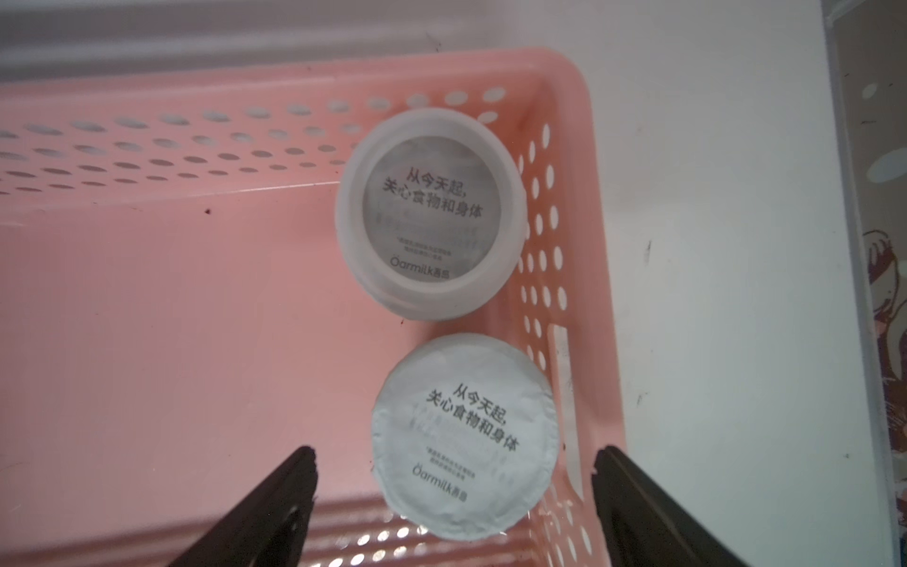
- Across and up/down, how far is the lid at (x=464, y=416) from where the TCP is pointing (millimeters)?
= right by 3, up by 1
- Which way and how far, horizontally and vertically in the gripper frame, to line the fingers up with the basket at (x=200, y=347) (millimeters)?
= left by 142, down by 21
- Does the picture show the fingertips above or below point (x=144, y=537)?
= above
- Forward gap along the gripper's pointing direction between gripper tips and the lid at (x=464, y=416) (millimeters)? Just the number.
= 16
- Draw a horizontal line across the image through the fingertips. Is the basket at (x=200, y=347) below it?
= no
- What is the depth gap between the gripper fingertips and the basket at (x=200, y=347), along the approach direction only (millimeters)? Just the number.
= 79
